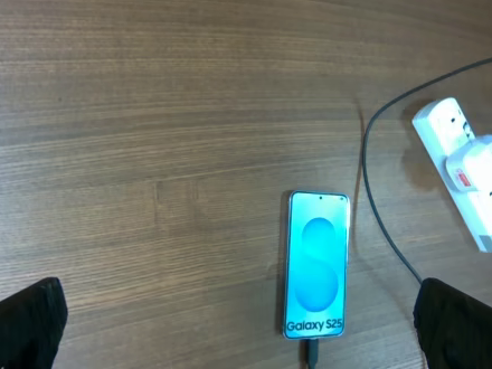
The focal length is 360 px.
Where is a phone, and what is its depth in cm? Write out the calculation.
Position in the image: (319, 210)
Opposite edges: (312, 337), (320, 194)
Span in the image = √((320 - 312)² + (337 - 194)²) = 143 px
Actual span ≈ 14.2 cm
Depth = focal length · actual span / span in the image = 360 · 14.2 / 143 = 35.7 cm
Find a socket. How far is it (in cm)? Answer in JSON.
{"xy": [441, 124], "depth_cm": 42.3}
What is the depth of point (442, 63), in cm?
46.7
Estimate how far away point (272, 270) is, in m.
0.359
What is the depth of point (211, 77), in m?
0.351
